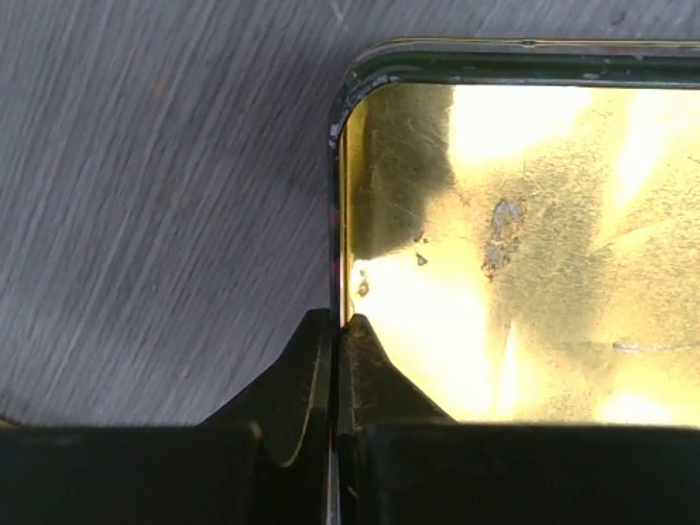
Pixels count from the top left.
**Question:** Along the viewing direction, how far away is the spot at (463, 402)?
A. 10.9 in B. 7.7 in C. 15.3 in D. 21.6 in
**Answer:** B

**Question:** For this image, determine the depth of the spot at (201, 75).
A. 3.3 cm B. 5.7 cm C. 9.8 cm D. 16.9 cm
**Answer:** D

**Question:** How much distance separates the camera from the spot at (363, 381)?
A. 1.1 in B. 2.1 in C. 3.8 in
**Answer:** C

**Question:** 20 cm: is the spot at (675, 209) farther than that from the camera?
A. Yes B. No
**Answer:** B

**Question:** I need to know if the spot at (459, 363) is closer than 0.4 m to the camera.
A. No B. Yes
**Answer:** B

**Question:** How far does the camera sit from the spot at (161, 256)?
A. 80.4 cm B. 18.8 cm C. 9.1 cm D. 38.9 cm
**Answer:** B

